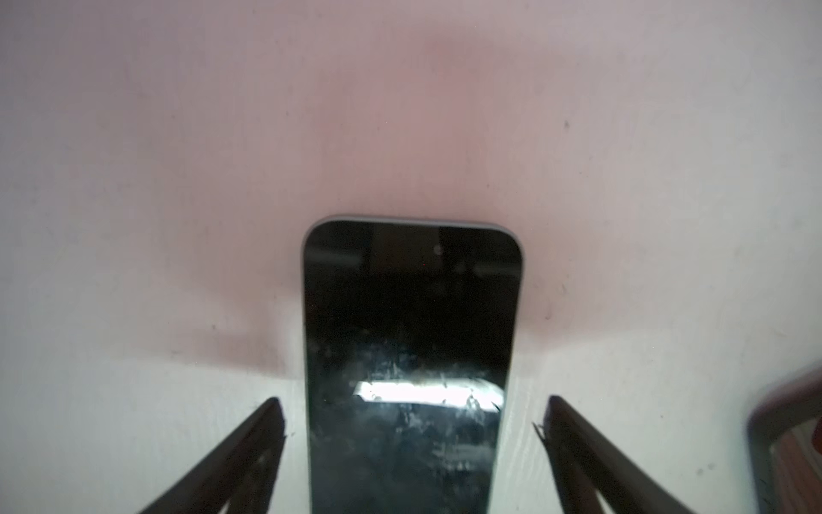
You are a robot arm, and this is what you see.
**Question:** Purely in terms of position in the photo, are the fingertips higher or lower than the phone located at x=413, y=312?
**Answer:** lower

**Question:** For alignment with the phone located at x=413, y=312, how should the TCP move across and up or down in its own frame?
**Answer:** right 0.0 cm, up 2.6 cm

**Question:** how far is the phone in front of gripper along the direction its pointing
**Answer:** 1.8 cm

